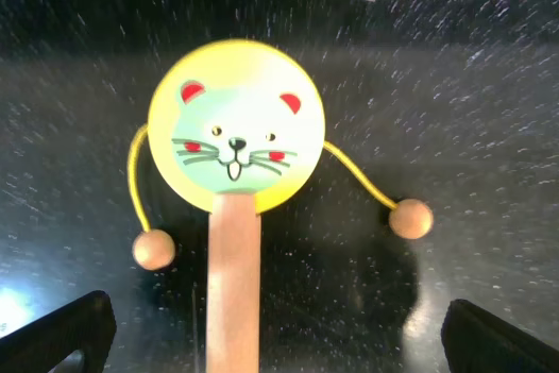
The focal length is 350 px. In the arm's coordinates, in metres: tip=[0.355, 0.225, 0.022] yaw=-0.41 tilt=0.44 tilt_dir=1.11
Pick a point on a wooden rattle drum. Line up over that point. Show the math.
Wooden rattle drum: at (236, 126)
Where the gripper would land: (279, 296)
Offset right in the image ~ -0.012 m
Offset up in the image ~ 0.048 m
Image right, in the arm's axes = (cos(yaw), sin(yaw)) = (cos(-0.41), sin(-0.41)) = (0.917, -0.399)
Image up, in the arm's axes = (-sin(yaw), cos(yaw)) = (0.399, 0.917)
Move = offset right * image right + offset up * image up = -0.012 * (0.917, -0.399) + 0.048 * (0.399, 0.917) = (0.008, 0.049) m
Goal = tip + move = (0.355, 0.225) + (0.008, 0.049) = (0.363, 0.274) m
Length of the move = sqrt(0.008**2 + 0.049**2) = 0.050 m
Already lined up (within 0.02 m)? 0.050 >= 0.02, so no
